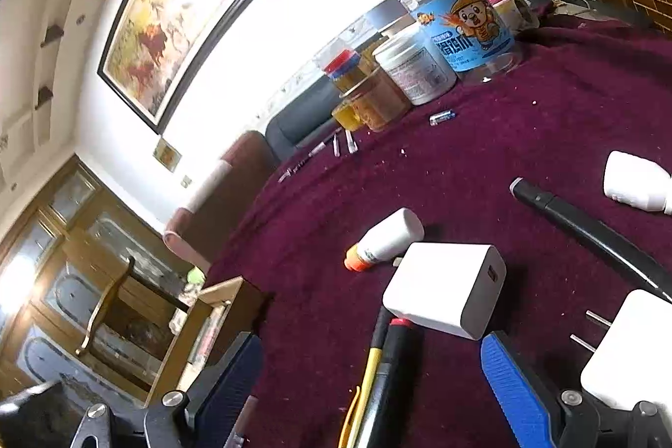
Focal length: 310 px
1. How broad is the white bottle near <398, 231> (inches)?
1.1 in.
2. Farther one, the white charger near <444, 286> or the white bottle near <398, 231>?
The white bottle.
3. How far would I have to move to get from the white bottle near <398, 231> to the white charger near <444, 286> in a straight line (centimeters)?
7.3 cm.
